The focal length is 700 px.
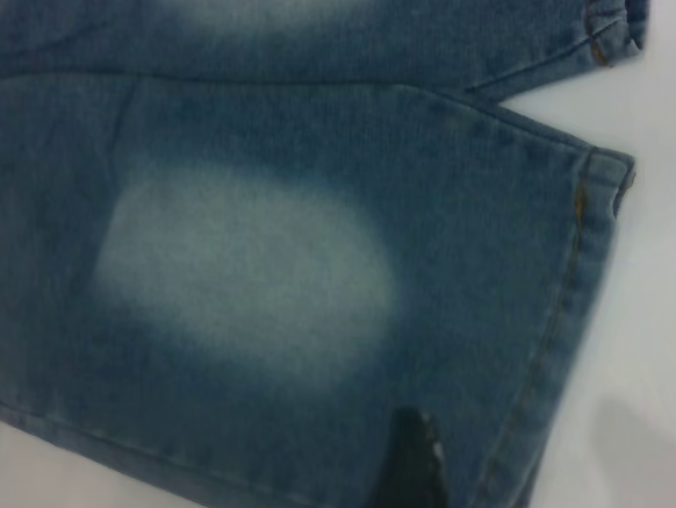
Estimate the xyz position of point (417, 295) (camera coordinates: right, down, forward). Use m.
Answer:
(0.036, 0.019, 0.315)

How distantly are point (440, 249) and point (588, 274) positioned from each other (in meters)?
0.06

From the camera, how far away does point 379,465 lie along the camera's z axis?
12.14 inches

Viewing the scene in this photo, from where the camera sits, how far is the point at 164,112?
39.3 cm

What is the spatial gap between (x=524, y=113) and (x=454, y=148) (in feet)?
0.11

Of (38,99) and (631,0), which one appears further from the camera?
(38,99)

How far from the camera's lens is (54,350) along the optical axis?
0.40 m

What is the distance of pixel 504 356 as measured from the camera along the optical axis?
0.971 feet

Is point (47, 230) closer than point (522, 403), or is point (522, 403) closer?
point (522, 403)

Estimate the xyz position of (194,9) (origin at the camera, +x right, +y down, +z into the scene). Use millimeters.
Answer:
(-80, -137, 401)

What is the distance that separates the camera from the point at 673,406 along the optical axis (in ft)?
0.89

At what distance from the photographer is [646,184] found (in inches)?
11.35

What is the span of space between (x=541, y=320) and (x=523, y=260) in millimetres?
26

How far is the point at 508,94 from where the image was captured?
1.044 ft

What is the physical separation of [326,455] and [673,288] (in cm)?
16.2

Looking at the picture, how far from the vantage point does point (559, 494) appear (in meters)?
0.28

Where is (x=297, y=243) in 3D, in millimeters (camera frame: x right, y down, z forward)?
(-20, -5, 345)

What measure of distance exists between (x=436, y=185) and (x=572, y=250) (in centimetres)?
6.6

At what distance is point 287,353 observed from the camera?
1.106 ft

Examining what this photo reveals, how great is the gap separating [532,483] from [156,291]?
211mm
